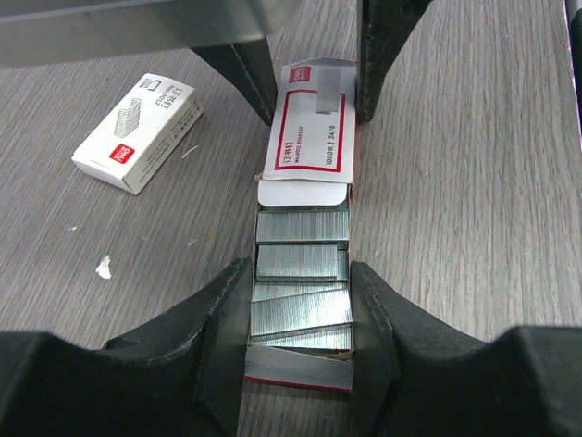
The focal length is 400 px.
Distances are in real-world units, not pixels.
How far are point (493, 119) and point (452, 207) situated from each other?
0.053 metres

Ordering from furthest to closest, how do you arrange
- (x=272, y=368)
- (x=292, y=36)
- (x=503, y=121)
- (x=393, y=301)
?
1. (x=292, y=36)
2. (x=503, y=121)
3. (x=272, y=368)
4. (x=393, y=301)

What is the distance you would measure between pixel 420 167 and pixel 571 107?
7.9cm

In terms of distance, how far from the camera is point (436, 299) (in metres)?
0.145

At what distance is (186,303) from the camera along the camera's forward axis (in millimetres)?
100

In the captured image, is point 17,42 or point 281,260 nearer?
point 17,42

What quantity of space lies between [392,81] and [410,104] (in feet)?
0.058

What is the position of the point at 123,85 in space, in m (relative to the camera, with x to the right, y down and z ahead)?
(-0.091, -0.072, 0.221)

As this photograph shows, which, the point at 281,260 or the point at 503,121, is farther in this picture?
the point at 503,121

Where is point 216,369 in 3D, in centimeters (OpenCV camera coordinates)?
(-1.5, 3.1, 8.3)

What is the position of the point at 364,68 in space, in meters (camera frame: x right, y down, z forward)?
(0.027, -0.054, 0.144)

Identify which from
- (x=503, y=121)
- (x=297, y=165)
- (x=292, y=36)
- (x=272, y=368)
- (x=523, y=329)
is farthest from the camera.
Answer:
(x=292, y=36)

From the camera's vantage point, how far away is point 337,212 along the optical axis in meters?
0.150

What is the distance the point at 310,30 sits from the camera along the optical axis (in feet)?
0.743

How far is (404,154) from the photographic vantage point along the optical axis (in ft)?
0.584

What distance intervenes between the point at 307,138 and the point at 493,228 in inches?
3.27

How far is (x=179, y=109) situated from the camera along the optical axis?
0.613 feet

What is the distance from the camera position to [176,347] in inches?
2.73

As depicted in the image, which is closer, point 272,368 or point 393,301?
point 393,301

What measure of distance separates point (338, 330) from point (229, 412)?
50mm

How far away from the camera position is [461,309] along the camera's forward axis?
142 millimetres

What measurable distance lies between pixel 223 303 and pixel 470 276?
9.7 centimetres

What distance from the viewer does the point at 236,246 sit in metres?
0.165
